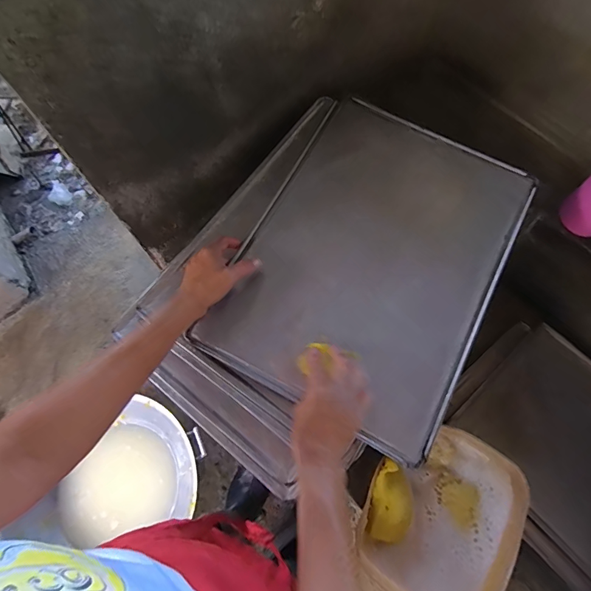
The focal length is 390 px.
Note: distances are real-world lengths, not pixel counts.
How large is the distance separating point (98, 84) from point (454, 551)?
66.6 cm

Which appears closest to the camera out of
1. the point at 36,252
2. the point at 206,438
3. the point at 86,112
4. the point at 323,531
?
the point at 323,531

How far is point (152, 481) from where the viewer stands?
1.14 meters

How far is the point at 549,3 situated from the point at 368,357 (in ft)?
1.93

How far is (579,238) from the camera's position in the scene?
645 millimetres

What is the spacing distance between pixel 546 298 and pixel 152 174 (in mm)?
747

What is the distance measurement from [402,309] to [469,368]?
369 millimetres

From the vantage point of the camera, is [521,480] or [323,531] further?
[521,480]

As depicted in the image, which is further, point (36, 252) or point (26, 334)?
point (36, 252)

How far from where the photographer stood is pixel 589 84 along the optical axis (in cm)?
60.3

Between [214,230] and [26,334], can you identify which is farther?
[26,334]

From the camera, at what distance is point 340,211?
21.97 inches

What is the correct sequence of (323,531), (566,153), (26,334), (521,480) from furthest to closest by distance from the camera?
1. (26,334)
2. (566,153)
3. (521,480)
4. (323,531)

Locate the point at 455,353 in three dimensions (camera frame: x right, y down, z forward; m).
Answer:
(0.203, 0.074, 0.491)

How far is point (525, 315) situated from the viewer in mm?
797

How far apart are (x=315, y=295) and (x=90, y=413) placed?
28.7 cm

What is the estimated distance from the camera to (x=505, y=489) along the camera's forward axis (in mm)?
489

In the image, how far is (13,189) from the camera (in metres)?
1.56

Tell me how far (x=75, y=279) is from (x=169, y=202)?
109.0 cm

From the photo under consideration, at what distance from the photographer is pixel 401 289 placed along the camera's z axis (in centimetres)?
52.3

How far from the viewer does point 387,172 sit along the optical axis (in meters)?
0.57

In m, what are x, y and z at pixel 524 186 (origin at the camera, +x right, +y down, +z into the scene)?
(0.329, -0.157, 0.556)

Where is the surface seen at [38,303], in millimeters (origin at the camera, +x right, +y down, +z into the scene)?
(-936, 30, 1409)
